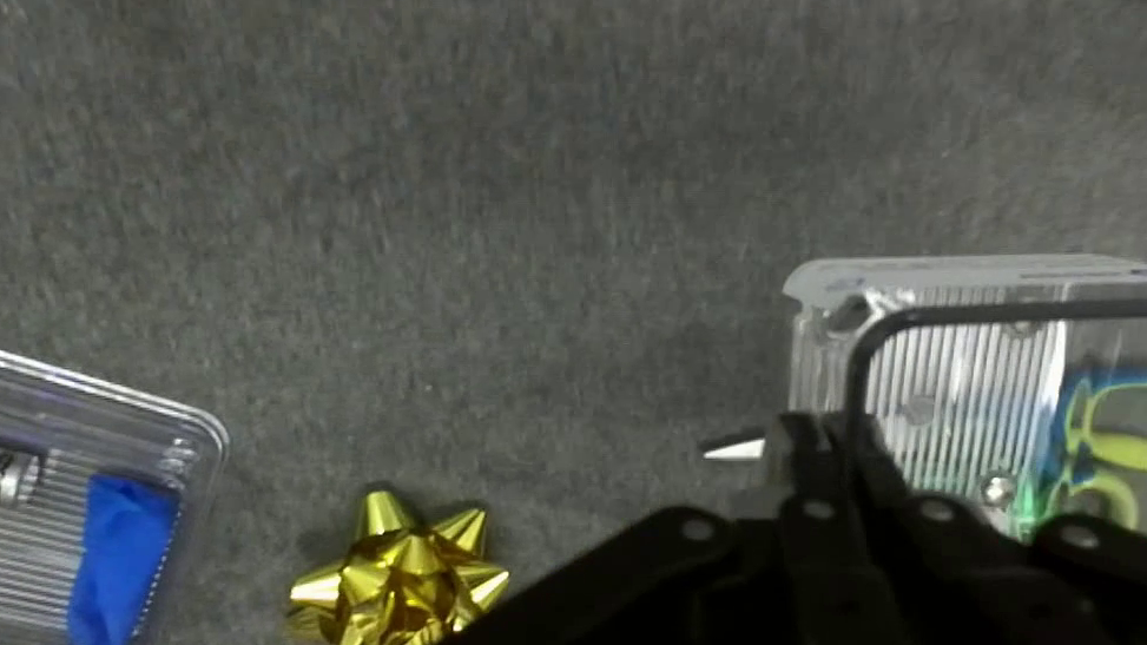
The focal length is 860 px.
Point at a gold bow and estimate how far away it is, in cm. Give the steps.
Position in the image: (401, 596)
Edge pixels: (294, 630), (484, 522)
Apparent span = √((484 − 294)² + (630 − 522)²) = 219 px
Real span ≈ 6.8 cm
Distance from the camera = focal length × real span ÷ apparent span = 860 × 6.8 ÷ 219 = 26.7 cm
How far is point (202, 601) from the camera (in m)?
0.271
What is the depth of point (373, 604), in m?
0.265
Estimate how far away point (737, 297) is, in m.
0.273
